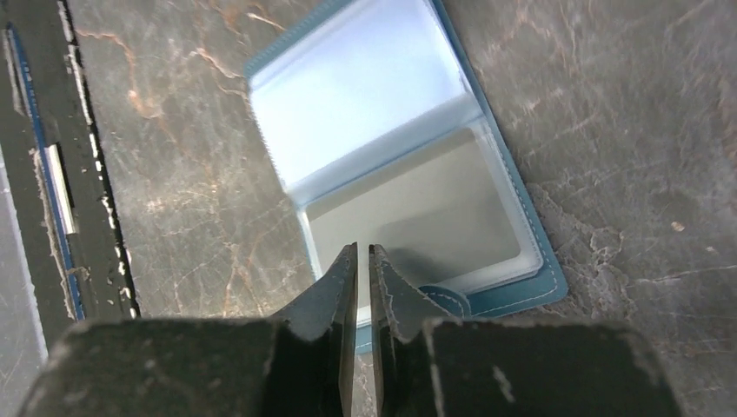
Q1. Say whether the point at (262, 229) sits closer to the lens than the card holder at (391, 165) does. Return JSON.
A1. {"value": false}

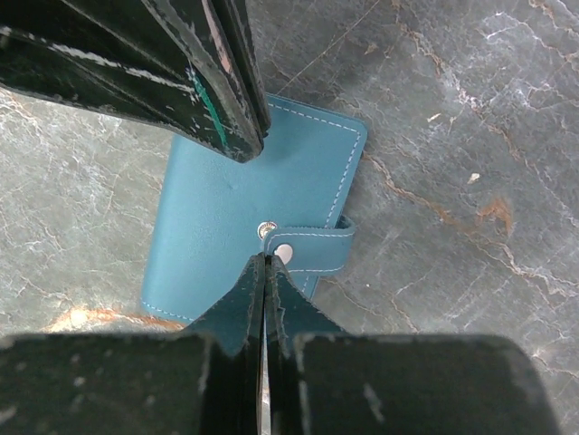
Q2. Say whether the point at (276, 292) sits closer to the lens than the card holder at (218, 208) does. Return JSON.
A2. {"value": true}

